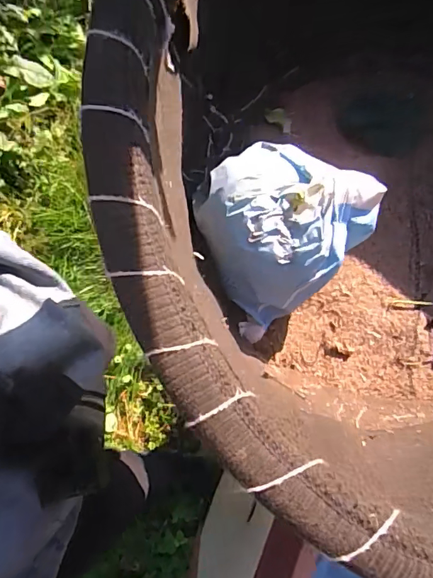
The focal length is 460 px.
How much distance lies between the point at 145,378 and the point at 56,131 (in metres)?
0.692

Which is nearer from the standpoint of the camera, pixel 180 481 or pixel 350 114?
pixel 350 114

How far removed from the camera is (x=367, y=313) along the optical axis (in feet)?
1.119

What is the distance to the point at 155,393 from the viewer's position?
122.9 centimetres

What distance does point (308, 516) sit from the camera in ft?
0.451

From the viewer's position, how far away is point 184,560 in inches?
42.47

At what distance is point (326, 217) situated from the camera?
26.5cm

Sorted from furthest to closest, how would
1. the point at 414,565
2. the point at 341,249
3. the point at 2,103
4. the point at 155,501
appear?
the point at 2,103
the point at 155,501
the point at 341,249
the point at 414,565

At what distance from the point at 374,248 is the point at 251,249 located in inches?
5.19

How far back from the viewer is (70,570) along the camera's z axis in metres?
1.074

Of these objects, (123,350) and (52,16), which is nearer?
(123,350)

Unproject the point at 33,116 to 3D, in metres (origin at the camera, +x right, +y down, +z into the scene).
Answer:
(-0.485, -0.456, 1.223)

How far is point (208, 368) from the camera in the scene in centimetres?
14.2

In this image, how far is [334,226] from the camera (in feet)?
0.887

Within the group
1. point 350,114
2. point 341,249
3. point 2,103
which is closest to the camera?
point 341,249

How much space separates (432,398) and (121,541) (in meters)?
1.024

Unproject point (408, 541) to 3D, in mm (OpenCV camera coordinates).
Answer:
(57, 76, 138)

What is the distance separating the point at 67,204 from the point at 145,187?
1108 millimetres

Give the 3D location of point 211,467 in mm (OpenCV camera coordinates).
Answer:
(-13, 439, 1137)

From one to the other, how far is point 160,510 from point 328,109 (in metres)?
1.042

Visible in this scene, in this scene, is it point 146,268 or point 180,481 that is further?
point 180,481

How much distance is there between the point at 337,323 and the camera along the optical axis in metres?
0.339

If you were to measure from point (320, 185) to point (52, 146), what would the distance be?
1.107 meters
